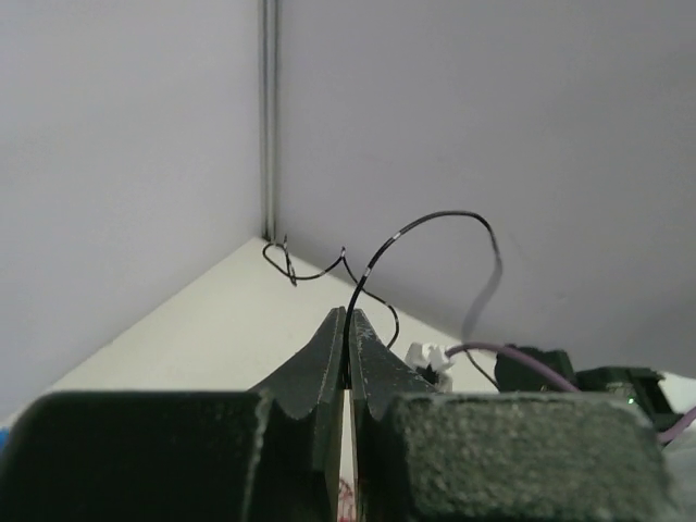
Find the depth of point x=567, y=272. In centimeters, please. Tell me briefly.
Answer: Roughly 74.5 cm from the viewpoint.
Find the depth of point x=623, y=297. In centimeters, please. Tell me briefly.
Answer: Roughly 71.6 cm from the viewpoint.
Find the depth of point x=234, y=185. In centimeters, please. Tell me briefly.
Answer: Roughly 90.5 cm from the viewpoint.
